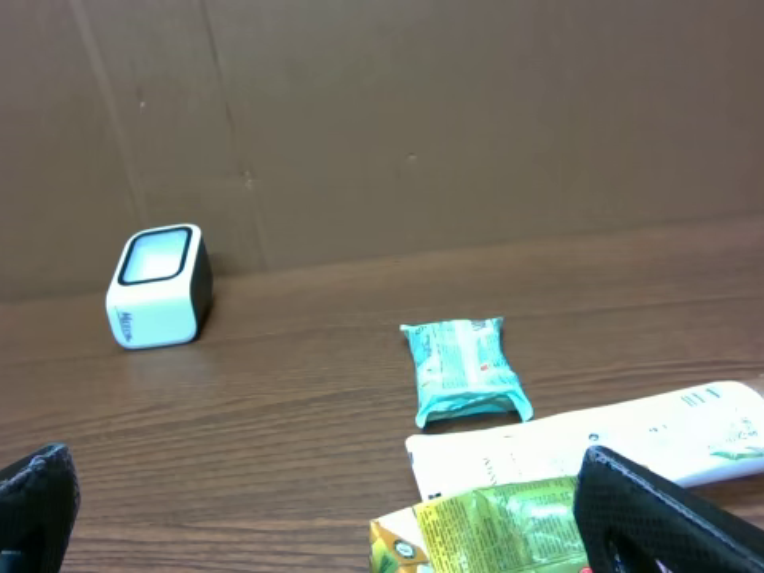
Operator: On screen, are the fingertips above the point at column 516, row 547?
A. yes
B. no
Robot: A.
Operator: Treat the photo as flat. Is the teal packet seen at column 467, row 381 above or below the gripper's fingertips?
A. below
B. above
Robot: B.
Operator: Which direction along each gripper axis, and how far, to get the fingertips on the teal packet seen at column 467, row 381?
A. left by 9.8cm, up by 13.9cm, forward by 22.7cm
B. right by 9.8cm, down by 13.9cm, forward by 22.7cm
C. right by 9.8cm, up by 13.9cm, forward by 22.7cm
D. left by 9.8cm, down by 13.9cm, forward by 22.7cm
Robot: B.
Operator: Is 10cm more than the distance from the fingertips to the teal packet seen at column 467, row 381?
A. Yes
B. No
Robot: B.
